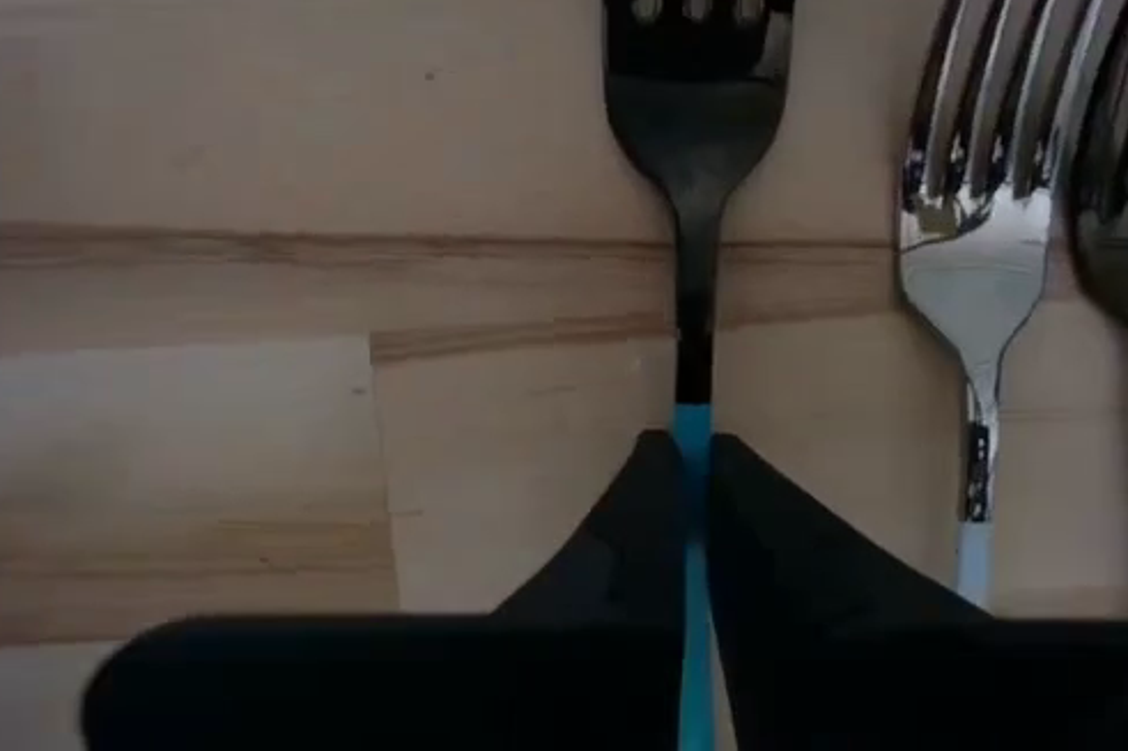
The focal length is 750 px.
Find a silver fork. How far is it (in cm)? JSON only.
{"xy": [982, 175], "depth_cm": 10.4}
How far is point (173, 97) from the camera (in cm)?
10.4
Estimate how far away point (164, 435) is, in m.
0.11
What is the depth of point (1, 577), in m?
0.12
